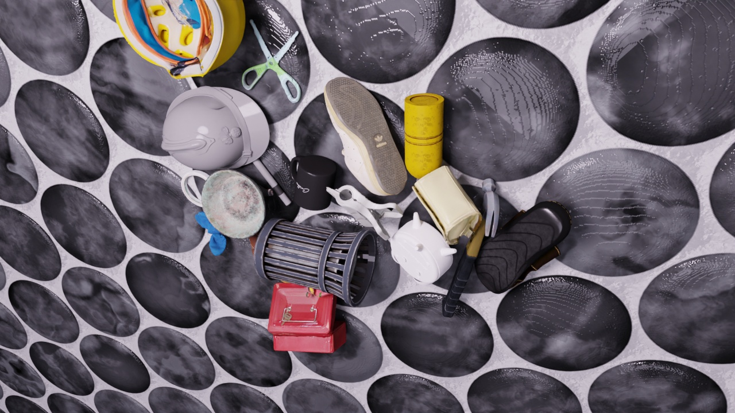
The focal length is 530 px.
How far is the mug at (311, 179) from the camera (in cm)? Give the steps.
Edge pixels: (313, 155), (313, 210)
Physical size parallel to the image plane ≈ 11.5 cm
Apparent size = 210 - 155 = 55 px
Distance from the camera = focal length × physical size / apparent size = 530 × 11.5 / 55 = 110.8 cm
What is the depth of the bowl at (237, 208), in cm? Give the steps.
Edge pixels: (233, 169), (233, 238)
Physical size parallel to the image plane ≈ 15.0 cm
Apparent size = 238 - 169 = 69 px
Distance from the camera = focal length × physical size / apparent size = 530 × 15.0 / 69 = 115.2 cm
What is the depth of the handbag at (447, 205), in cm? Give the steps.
Edge pixels: (428, 173), (469, 237)
Physical size parallel to the image plane ≈ 14.0 cm
Apparent size = √((469 - 428)² + (237 - 173)²) = 76 px
Distance from the camera = focal length × physical size / apparent size = 530 × 14.0 / 76 = 97.6 cm
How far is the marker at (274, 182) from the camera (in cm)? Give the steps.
Edge pixels: (255, 160), (289, 204)
Physical size parallel to the image plane ≈ 12.3 cm
Apparent size = √((289 - 255)² + (204 - 160)²) = 56 px
Distance from the camera = focal length × physical size / apparent size = 530 × 12.3 / 56 = 116.4 cm
